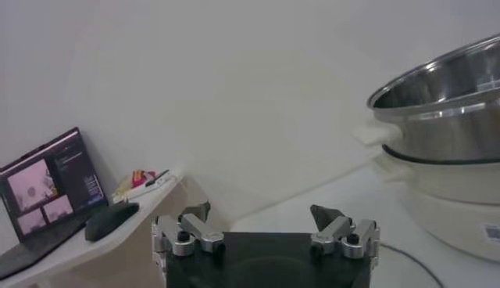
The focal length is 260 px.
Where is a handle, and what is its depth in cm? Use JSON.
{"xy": [376, 133], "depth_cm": 34.3}
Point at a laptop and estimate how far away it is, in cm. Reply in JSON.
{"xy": [51, 190], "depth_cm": 77.6}
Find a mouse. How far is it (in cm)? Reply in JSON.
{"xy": [106, 220], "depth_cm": 47.9}
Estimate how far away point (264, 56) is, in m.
0.65
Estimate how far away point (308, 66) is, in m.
0.64
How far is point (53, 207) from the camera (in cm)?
77.7
